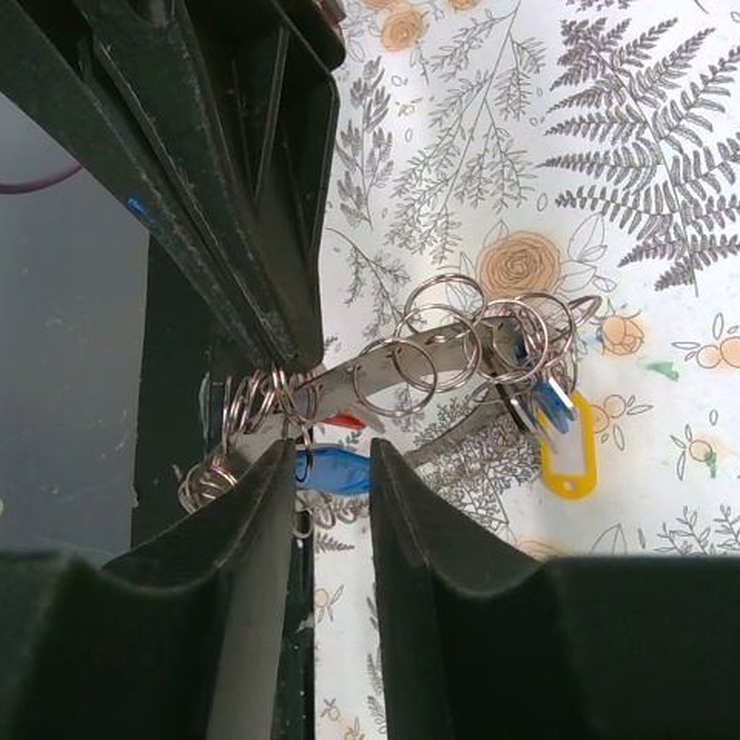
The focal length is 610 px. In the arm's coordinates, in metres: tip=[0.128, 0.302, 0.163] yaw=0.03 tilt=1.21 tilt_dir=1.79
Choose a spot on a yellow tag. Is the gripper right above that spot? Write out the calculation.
Yellow tag: at (566, 457)
Where the gripper would land: (476, 503)
Error right in the picture ≈ 0.042 m
Error up in the picture ≈ 0.018 m
Picture right, in the arm's axes = (cos(yaw), sin(yaw)) = (cos(0.03), sin(0.03)) = (1.000, 0.030)
Picture up, in the arm's axes = (-sin(yaw), cos(yaw)) = (-0.030, 1.000)
Move = error right × picture right + error up × picture up = 0.042 × (1.000, 0.030) + 0.018 × (-0.030, 1.000) = (0.041, 0.019) m
Target = tip + move = (0.128, 0.302) + (0.041, 0.019) = (0.169, 0.321) m
Distance to move = √(0.041² + 0.019²) = 0.045 m
Lined up (within 0.02 m)? 0.045 ≥ 0.02, so no
